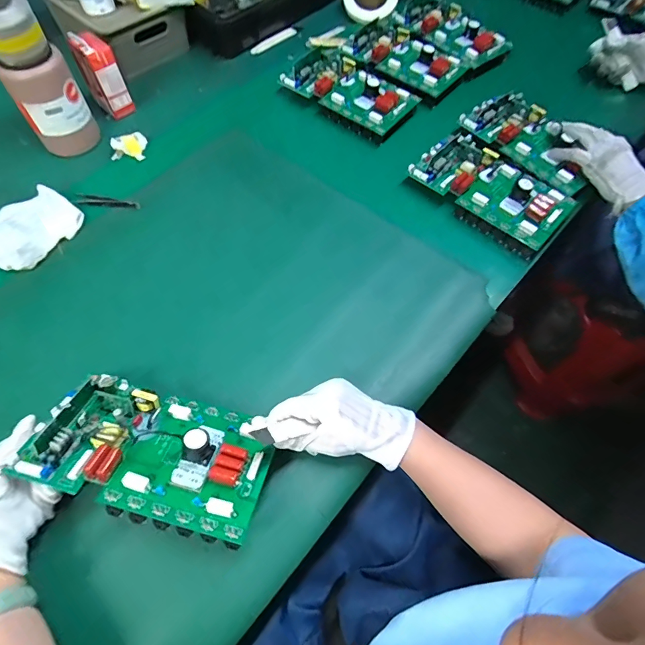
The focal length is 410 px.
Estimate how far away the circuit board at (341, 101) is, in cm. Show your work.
Opposite edges: (296, 61), (403, 123)
Physical size ≈ 22.3 cm
Size in the image = sqrt((403 - 296)^2 + (123 - 61)^2) = 124 px
Distance from the camera = focal length * physical size / size in the image = 410 * 22.3 / 124 = 73.7 cm
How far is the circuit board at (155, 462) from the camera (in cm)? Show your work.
Opposite edges: (38, 425), (261, 491)
Physical size ≈ 22.9 cm
Size in the image = sqrt((261 - 38)^2 + (491 - 425)^2) = 233 px
Distance from the camera = focal length * physical size / size in the image = 410 * 22.9 / 233 = 40.3 cm
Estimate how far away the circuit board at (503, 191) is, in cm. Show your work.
Opposite edges: (429, 149), (558, 229)
Physical size ≈ 24.0 cm
Size in the image = sqrt((558 - 429)^2 + (229 - 149)^2) = 152 px
Distance from the camera = focal length * physical size / size in the image = 410 * 24.0 / 152 = 64.7 cm
